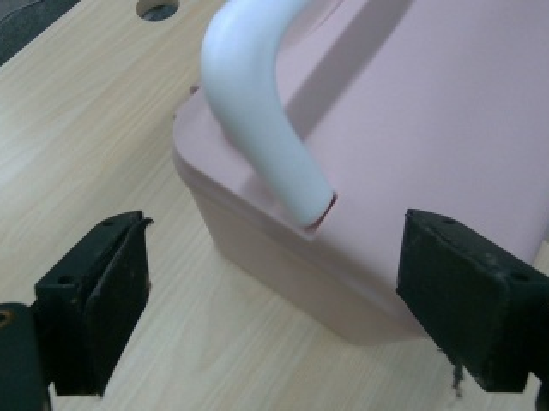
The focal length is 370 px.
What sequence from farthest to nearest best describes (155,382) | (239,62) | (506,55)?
(155,382) > (506,55) > (239,62)

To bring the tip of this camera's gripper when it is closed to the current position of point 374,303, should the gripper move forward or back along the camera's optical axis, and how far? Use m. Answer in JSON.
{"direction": "forward", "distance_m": 0.054}

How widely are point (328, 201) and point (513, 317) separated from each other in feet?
0.31

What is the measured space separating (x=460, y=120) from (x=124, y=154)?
0.27 metres

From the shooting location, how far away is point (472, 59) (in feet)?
0.64

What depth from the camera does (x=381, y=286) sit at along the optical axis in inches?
6.21

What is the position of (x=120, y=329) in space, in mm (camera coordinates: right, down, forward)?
(-33, 27, 78)

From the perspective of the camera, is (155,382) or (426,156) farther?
(155,382)

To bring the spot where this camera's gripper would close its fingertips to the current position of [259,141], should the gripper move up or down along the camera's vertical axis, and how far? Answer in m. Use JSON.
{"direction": "up", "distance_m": 0.028}

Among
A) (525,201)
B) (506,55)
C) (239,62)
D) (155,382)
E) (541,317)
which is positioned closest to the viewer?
(541,317)

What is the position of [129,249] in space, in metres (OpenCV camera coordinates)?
(-0.033, 0.010, 0.083)

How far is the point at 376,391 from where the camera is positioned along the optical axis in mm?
256

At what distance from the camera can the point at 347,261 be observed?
0.16 meters

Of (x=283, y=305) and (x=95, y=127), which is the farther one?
(x=95, y=127)

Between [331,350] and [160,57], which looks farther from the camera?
[160,57]

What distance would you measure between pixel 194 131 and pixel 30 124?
0.26m

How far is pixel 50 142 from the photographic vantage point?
33.3cm

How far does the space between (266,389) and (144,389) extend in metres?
0.09

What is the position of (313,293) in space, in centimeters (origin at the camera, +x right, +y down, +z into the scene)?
(2.3, 5.4, 22.9)

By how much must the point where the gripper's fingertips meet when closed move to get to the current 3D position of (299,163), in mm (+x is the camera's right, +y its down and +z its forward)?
(8, -23, 22)

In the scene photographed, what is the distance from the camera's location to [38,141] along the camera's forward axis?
33.4cm

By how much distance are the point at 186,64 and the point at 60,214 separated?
0.19 metres

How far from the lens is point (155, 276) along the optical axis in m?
0.28

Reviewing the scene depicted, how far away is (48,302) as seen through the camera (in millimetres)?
63

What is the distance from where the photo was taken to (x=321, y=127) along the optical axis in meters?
0.18

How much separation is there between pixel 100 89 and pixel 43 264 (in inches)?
7.08

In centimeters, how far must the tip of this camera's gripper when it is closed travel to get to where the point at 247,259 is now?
14.4
